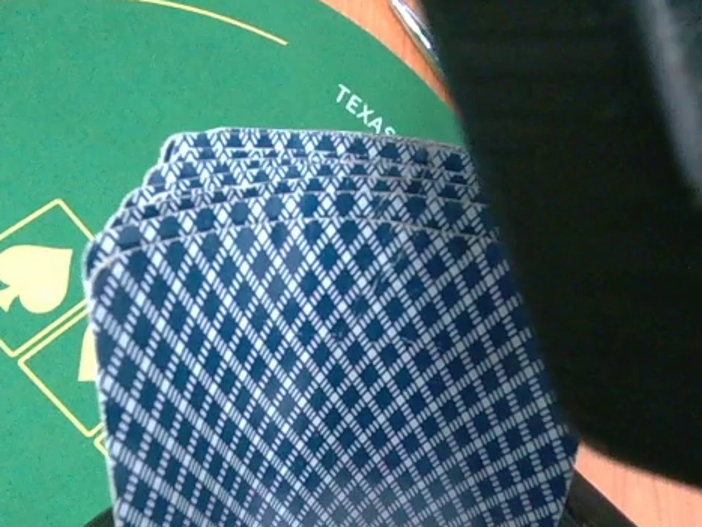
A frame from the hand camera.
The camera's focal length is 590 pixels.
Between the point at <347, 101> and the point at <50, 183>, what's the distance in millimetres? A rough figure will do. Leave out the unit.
161
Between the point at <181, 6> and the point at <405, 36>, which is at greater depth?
point at <405, 36>
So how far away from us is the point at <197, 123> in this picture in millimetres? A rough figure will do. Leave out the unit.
292
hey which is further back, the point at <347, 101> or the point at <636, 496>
point at <636, 496>
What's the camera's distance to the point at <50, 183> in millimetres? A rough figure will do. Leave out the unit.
258
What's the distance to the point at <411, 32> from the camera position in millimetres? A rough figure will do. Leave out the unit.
361
